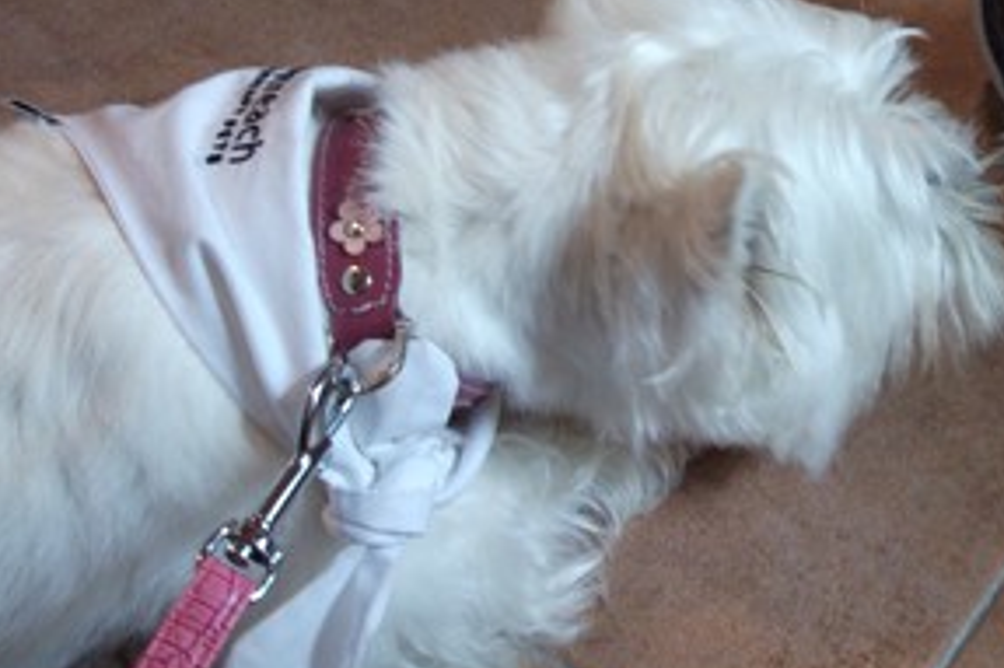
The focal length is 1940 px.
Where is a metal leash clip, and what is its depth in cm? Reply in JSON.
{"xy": [302, 466], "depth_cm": 55.3}
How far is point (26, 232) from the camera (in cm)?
58.4
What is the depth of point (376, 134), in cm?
60.8
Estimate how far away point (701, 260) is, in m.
0.56
